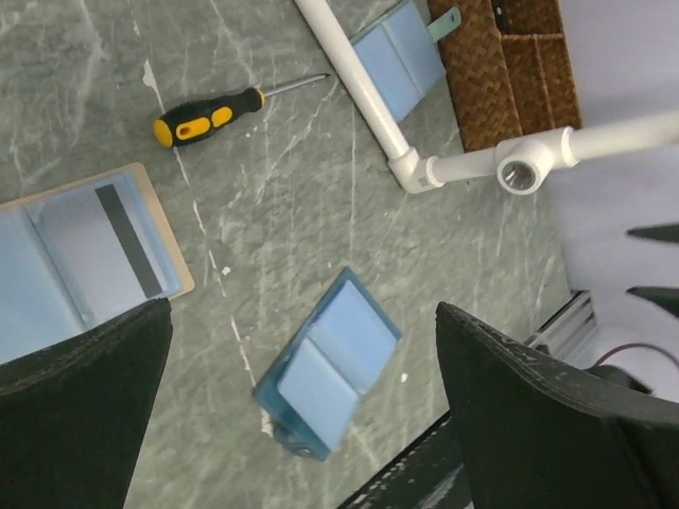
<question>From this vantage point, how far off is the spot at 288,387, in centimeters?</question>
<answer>Approx. 39.0 cm</answer>
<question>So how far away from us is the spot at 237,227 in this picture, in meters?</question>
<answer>Approx. 0.391 m</answer>
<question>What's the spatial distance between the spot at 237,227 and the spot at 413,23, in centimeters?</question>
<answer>Approx. 34.6 cm</answer>
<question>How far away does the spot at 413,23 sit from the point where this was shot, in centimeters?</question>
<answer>Approx. 55.0 cm</answer>
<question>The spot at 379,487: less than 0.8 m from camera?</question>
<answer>Yes</answer>
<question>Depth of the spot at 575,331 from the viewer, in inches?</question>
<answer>Approx. 30.9 in</answer>
